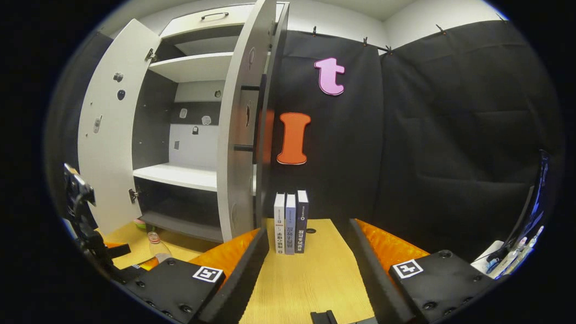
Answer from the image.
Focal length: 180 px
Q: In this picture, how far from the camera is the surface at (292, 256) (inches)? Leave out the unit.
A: 22.5
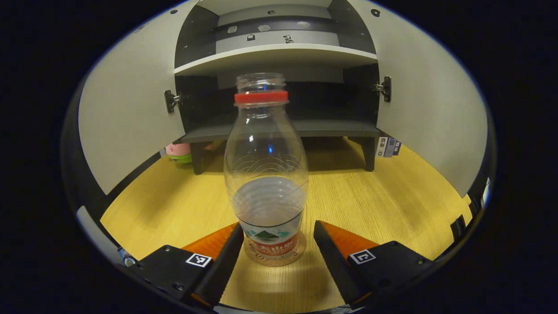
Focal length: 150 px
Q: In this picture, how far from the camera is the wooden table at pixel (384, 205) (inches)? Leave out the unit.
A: 8.6
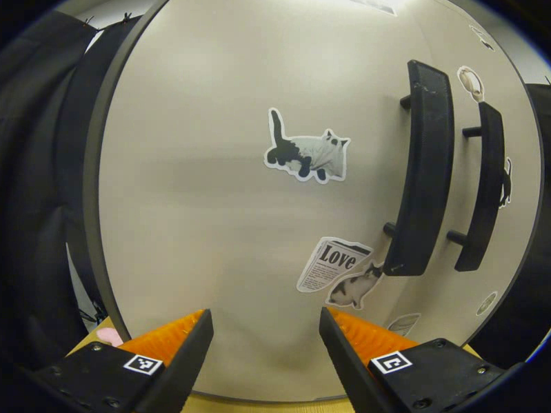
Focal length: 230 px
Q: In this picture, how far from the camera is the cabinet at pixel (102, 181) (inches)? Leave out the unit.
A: 4.7
